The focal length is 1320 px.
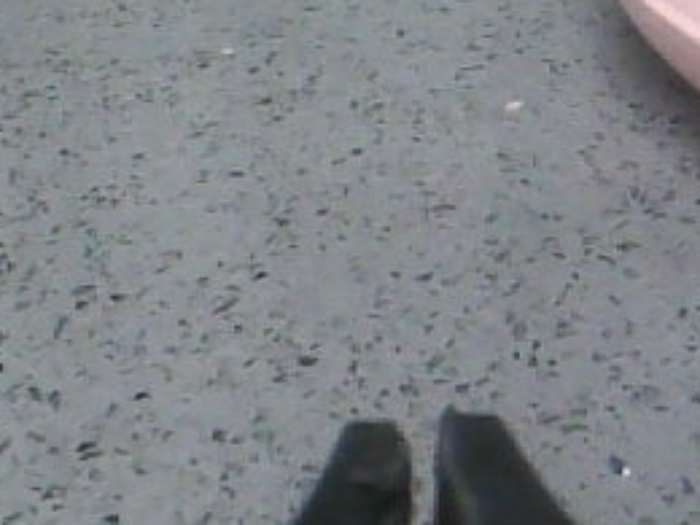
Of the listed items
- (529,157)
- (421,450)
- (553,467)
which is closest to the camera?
(421,450)

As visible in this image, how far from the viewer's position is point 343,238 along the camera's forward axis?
0.228 metres

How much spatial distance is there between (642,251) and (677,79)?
61 millimetres

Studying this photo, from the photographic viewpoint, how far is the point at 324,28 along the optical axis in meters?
0.291

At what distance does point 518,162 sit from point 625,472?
7.9cm

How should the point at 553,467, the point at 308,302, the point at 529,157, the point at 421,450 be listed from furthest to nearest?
the point at 529,157 → the point at 308,302 → the point at 553,467 → the point at 421,450

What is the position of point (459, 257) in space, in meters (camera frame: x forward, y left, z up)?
(0.223, -0.018, 0.001)

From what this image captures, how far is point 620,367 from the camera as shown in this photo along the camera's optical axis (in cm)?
19.9

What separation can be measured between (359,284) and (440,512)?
0.118 m

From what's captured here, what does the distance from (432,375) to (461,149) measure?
63 millimetres

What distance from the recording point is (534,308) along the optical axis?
0.211 m

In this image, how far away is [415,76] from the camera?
0.893 ft

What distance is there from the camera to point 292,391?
0.647 feet

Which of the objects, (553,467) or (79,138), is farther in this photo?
(79,138)

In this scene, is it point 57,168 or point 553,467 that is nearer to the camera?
point 553,467

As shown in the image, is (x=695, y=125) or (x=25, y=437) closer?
(x=25, y=437)

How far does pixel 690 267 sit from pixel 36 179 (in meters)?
0.118

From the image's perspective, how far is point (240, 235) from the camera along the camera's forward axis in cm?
22.9

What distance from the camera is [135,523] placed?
7.02 inches

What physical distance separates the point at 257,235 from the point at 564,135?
0.064 meters

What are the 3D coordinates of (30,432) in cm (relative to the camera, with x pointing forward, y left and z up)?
(19.3, 4.5, -2.4)

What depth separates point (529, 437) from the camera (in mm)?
188

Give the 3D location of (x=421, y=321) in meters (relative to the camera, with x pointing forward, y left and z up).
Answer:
(0.209, -0.011, -0.009)
